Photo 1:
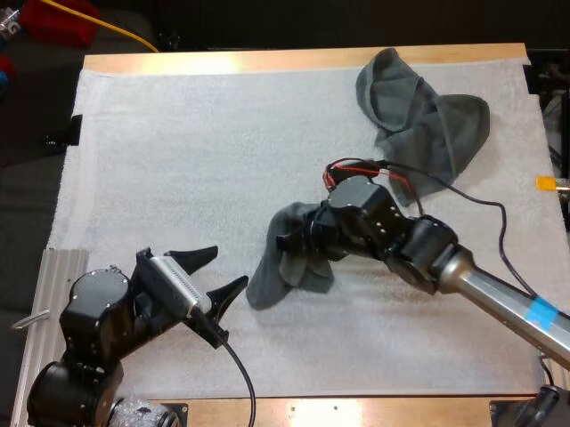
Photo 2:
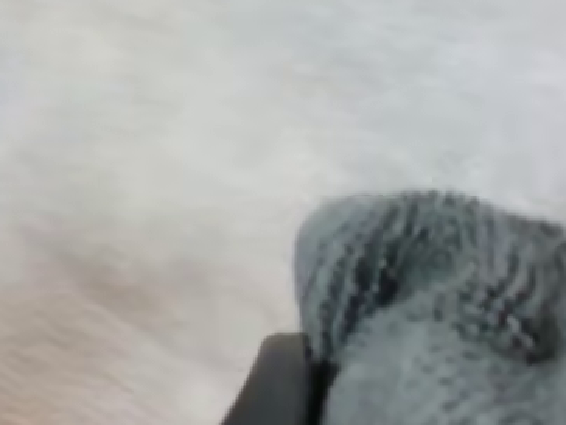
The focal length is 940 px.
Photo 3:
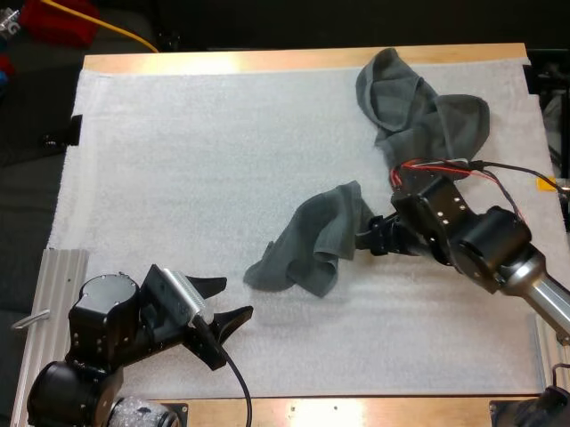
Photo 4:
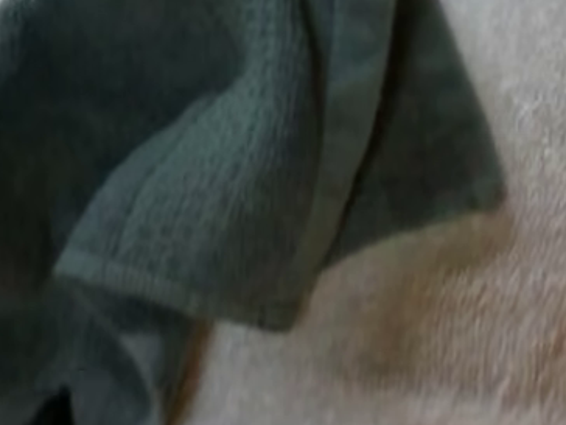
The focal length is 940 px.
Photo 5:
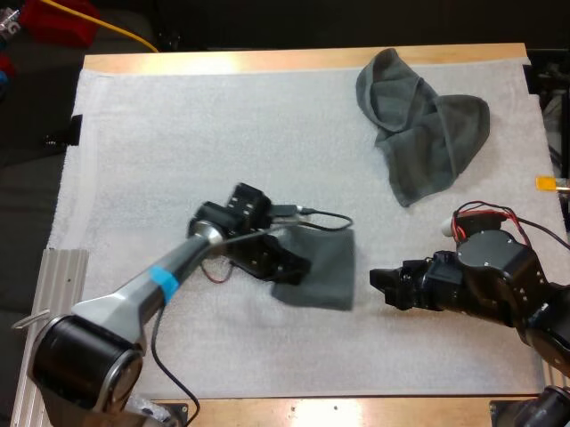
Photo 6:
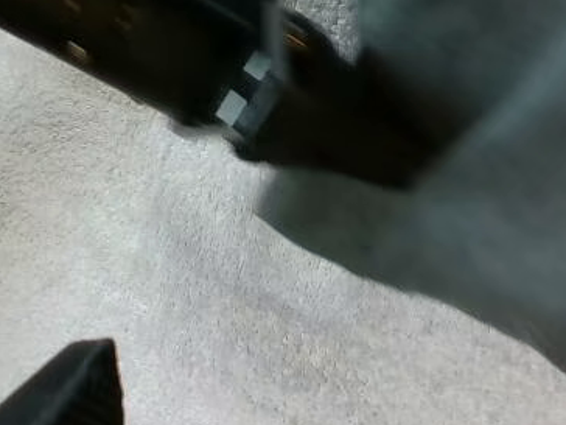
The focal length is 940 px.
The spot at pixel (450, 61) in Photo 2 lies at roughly 36.9 centimetres from the camera.
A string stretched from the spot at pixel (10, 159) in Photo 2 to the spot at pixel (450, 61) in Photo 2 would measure 23.2 centimetres.
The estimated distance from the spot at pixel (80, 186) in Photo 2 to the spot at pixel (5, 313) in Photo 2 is 6.8 centimetres.
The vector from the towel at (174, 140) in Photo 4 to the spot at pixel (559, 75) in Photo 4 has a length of 13.0 centimetres.
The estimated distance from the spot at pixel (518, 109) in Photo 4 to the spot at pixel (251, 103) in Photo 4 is 9.2 centimetres.
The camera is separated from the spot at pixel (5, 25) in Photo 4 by 29.7 centimetres.
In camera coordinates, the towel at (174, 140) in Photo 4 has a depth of 30.5 centimetres.
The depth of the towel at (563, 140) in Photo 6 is 36.4 centimetres.
